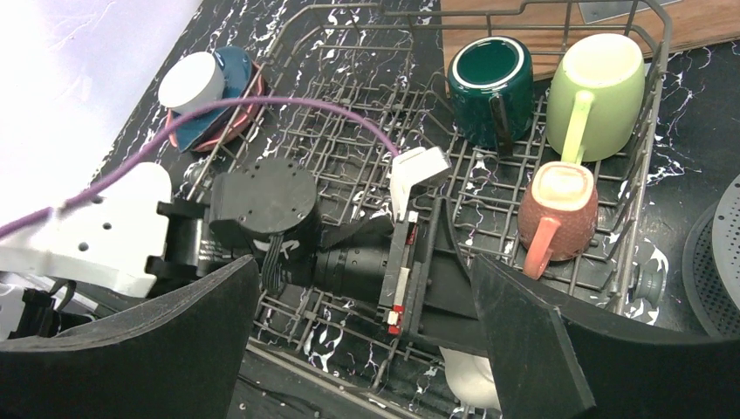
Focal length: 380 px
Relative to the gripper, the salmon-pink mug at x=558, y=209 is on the right.
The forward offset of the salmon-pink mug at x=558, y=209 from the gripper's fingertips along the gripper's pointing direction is 4.1 in.
